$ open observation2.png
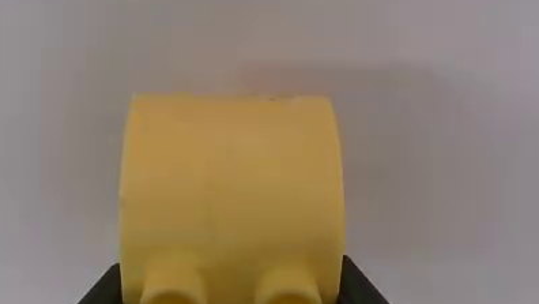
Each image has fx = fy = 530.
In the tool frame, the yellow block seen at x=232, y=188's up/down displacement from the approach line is 0.025 m up.
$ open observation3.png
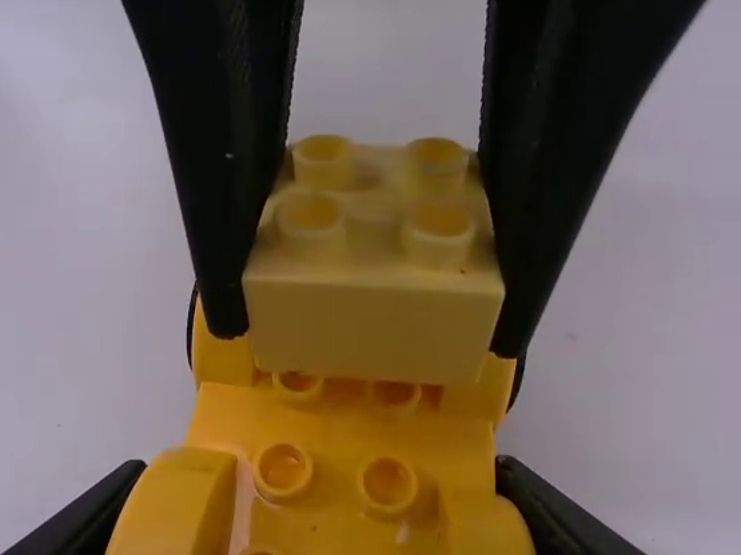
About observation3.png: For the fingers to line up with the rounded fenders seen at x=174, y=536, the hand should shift 0.019 m to the left.
